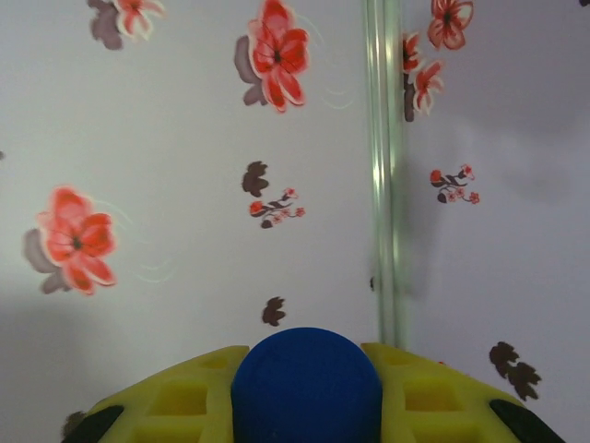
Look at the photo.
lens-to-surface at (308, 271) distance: 481 mm.
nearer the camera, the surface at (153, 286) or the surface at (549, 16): The surface at (549, 16).
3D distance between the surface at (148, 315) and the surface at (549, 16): 479 mm.
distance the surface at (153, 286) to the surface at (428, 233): 333 mm.
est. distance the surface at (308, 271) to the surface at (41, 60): 366 mm.
